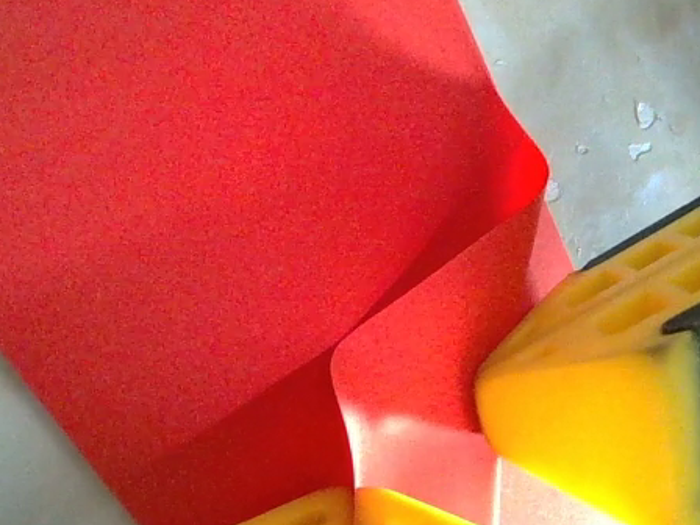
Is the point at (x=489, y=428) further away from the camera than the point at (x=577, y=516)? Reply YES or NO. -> NO
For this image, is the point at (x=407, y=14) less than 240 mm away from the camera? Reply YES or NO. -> YES
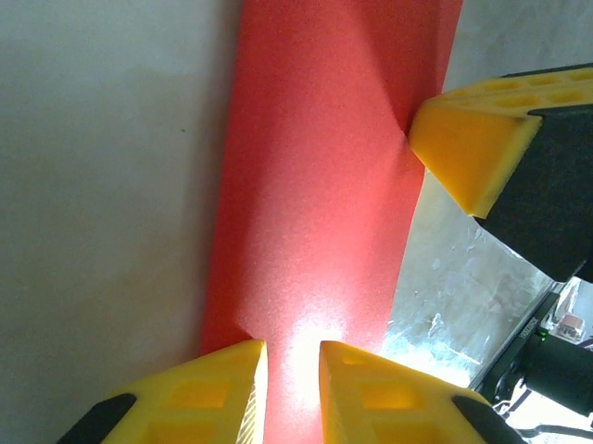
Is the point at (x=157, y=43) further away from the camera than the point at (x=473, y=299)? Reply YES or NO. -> NO
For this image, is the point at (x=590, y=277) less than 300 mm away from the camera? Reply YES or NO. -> YES
